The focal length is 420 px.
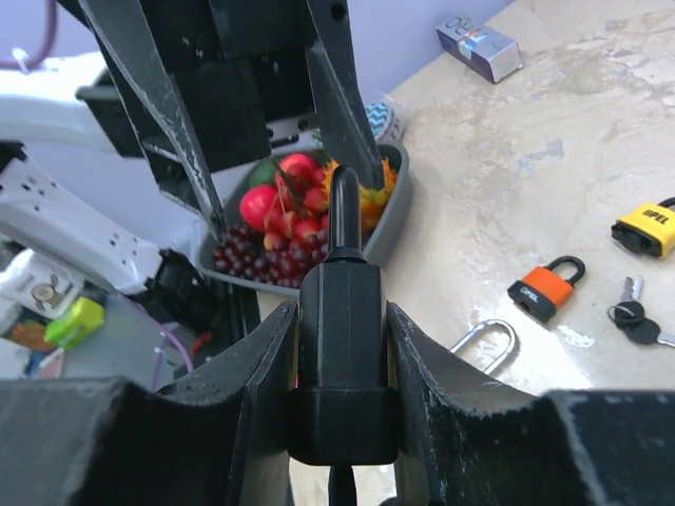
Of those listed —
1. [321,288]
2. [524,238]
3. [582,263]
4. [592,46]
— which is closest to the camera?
[321,288]

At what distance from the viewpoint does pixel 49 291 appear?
80.9 centimetres

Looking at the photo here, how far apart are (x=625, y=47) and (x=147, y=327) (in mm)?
856

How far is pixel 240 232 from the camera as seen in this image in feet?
2.21

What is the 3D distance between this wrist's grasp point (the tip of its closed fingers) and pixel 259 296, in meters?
0.51

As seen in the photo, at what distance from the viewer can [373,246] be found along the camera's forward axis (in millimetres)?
491

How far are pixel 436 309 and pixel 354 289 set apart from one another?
377mm

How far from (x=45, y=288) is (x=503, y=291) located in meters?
0.84

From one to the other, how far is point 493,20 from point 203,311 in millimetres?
697

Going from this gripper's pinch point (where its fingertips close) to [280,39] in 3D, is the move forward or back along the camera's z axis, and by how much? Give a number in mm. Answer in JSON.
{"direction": "forward", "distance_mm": 45}

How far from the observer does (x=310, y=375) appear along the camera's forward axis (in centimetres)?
8.2

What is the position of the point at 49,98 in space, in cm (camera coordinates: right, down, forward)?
(-21.4, -11.6, 29.6)

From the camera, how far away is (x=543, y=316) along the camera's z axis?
0.39 m

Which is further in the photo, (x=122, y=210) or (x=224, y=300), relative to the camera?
(x=122, y=210)

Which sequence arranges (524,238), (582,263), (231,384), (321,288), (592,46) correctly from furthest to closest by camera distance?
(592,46) → (524,238) → (582,263) → (321,288) → (231,384)

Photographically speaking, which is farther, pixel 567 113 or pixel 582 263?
pixel 567 113

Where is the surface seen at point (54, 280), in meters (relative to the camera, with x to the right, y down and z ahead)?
(-0.579, 0.043, 0.814)

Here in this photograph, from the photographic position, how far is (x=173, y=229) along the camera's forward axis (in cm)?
87.5

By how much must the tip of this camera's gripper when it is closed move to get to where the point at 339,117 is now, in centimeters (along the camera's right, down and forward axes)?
(-0.1, -7.8, 2.5)

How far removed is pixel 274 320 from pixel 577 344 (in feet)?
1.15

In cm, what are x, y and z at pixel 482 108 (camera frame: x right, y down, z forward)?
(20.3, -22.5, 61.3)

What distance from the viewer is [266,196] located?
64.9 centimetres

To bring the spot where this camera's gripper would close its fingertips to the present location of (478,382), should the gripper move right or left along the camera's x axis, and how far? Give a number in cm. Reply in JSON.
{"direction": "right", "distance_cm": 2.6}

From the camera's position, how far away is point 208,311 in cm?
62.8

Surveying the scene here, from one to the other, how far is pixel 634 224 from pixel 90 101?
1.496ft

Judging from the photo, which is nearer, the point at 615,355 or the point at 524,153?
the point at 615,355

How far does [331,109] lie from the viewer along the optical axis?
17.9 centimetres
